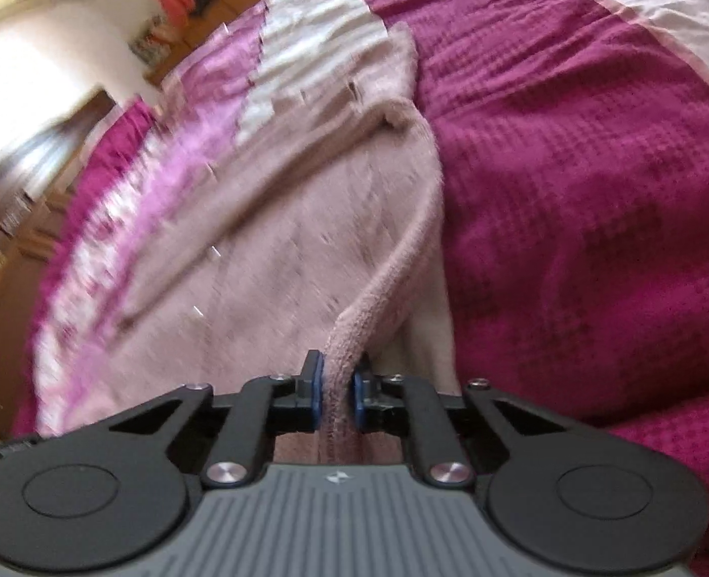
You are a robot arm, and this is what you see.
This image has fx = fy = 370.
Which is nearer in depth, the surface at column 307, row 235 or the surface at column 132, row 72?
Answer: The surface at column 307, row 235
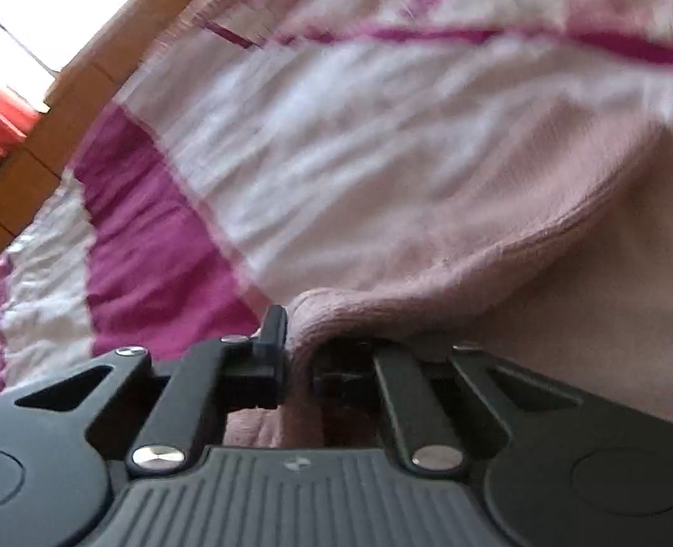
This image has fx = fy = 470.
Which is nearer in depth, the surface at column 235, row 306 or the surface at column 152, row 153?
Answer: The surface at column 235, row 306
